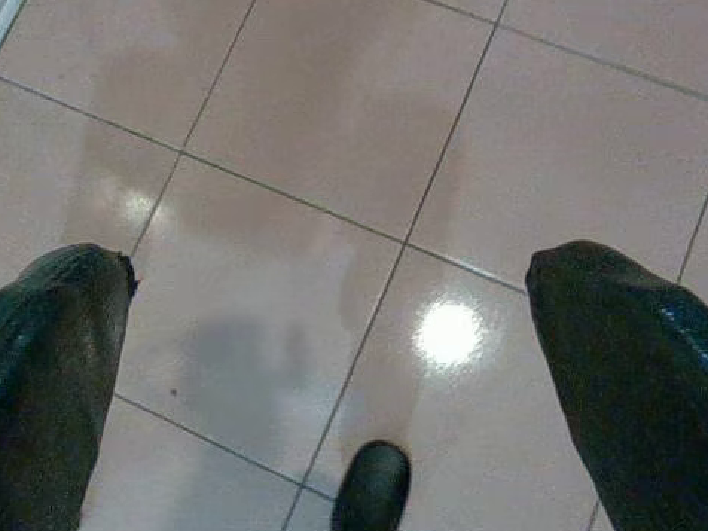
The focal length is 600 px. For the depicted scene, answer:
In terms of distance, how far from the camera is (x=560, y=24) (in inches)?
28.04

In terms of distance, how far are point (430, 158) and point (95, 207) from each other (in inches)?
16.04

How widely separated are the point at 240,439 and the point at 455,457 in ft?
0.757

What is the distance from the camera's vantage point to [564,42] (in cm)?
70.9

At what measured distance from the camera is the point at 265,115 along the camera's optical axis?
2.364 ft

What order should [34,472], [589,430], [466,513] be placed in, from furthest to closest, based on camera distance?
1. [466,513]
2. [589,430]
3. [34,472]

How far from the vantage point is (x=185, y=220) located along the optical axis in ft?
2.321

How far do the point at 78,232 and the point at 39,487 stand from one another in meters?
0.715

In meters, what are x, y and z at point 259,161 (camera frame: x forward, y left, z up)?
(0.714, 0.113, 0.125)

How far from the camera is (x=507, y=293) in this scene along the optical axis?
2.209ft

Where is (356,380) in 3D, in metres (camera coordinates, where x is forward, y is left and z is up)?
(0.665, -0.002, -0.124)

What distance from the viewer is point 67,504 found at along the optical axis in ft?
0.250

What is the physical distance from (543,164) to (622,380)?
0.654m

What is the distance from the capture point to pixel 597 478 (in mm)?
85

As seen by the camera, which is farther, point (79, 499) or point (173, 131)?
point (173, 131)

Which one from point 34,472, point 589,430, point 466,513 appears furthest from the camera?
point 466,513

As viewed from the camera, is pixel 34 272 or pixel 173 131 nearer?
pixel 34 272

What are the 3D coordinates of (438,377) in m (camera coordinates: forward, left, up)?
(0.664, -0.090, -0.119)

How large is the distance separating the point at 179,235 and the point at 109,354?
64.0 centimetres

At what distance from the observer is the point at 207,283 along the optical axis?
27.32 inches

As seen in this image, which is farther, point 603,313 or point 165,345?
point 165,345

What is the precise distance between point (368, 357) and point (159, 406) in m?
0.238

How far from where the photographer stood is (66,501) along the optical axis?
0.075m
